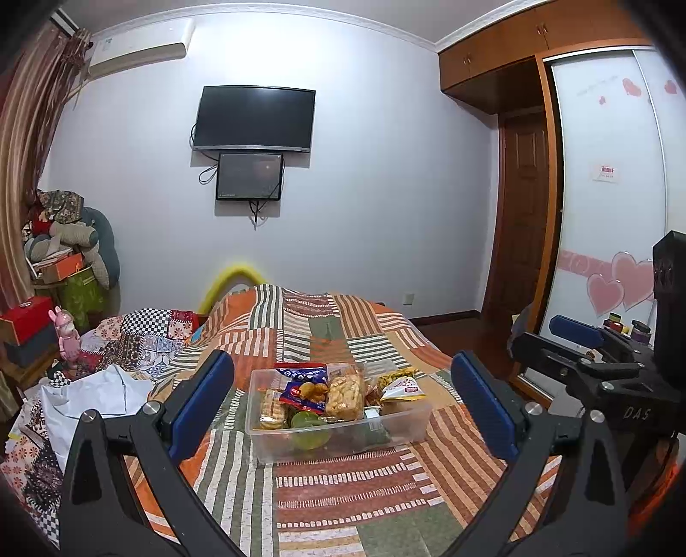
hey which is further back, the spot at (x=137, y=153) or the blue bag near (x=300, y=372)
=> spot at (x=137, y=153)
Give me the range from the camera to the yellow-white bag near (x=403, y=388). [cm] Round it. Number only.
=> 36
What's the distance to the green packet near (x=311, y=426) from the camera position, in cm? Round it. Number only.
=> 29
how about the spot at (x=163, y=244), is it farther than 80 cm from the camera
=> yes
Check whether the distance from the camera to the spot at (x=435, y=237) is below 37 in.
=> no
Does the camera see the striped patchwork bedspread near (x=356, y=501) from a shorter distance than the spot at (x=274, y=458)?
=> yes
